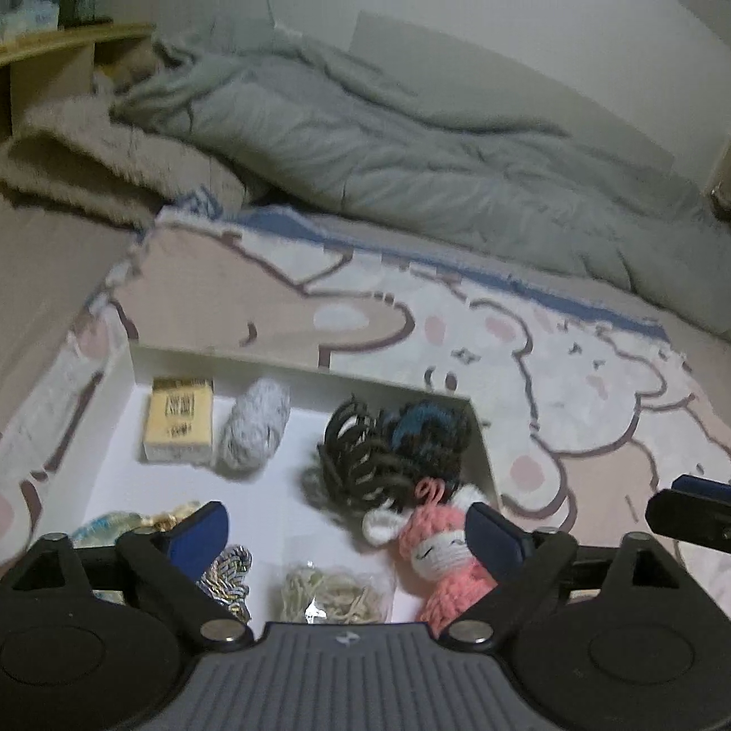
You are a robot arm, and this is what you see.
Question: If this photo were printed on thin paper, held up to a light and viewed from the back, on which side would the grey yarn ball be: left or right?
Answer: right

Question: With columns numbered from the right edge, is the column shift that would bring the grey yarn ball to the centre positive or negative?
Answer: negative

